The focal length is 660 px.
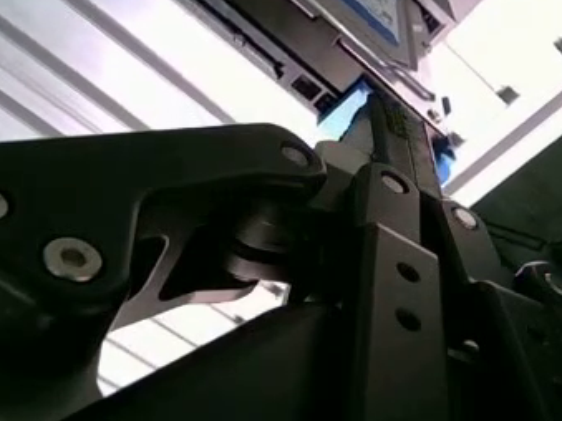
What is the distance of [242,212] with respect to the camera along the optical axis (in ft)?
0.371

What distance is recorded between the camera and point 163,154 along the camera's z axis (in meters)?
0.104

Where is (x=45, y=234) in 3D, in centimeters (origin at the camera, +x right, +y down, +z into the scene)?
(-2.8, 0.3, 8.2)

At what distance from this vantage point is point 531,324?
0.096 meters

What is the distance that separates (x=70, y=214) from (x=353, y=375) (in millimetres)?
41

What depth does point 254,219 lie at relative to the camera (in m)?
0.115

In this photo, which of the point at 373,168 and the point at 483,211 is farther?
the point at 483,211

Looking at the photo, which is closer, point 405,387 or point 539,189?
point 405,387

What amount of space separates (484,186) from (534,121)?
0.163ft

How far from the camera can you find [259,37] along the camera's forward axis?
0.618 ft

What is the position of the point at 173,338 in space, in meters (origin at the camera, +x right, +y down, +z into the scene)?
(-0.077, 0.092, 0.487)

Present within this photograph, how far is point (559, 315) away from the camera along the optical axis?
0.103 m

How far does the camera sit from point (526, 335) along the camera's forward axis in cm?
9.3

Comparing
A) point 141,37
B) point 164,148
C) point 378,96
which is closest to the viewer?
point 164,148

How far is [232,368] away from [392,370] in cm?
1.9

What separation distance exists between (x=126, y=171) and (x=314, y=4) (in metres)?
0.108

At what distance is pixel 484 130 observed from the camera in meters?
0.366

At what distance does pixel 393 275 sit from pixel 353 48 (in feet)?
0.358

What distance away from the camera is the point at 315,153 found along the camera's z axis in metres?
0.122

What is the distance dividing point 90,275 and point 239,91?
0.983ft

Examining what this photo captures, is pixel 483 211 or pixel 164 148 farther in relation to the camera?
pixel 483 211

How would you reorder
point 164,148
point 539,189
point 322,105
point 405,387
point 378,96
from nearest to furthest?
point 405,387 → point 164,148 → point 378,96 → point 322,105 → point 539,189

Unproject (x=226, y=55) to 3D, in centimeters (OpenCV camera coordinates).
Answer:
(-2.9, -8.4, 35.8)
